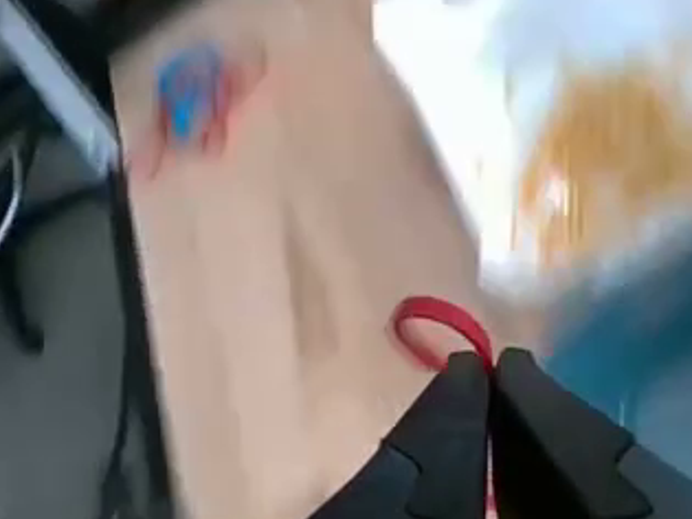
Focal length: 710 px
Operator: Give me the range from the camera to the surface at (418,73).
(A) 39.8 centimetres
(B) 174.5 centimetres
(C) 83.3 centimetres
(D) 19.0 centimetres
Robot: A
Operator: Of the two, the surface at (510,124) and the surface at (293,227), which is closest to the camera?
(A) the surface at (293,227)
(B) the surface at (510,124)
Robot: B
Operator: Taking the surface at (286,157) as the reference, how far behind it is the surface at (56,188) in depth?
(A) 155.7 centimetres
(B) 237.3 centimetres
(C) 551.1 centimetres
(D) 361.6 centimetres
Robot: A
